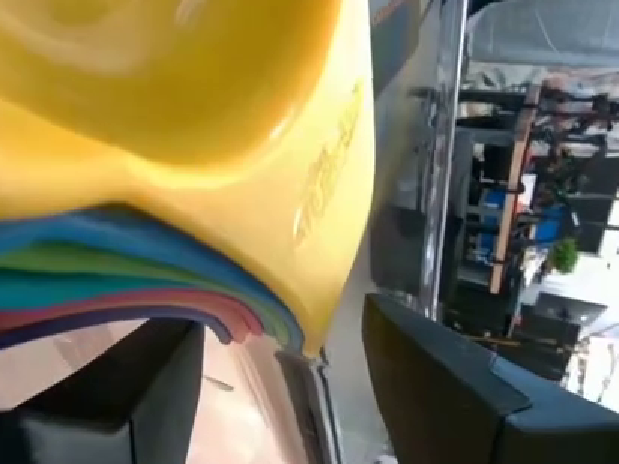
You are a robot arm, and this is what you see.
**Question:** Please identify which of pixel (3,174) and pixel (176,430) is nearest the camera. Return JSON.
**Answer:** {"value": "pixel (3,174)"}

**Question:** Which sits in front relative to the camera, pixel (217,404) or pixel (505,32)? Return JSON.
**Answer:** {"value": "pixel (217,404)"}

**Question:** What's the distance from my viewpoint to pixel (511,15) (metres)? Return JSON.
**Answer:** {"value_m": 3.640}

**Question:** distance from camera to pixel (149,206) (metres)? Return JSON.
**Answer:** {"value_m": 0.069}

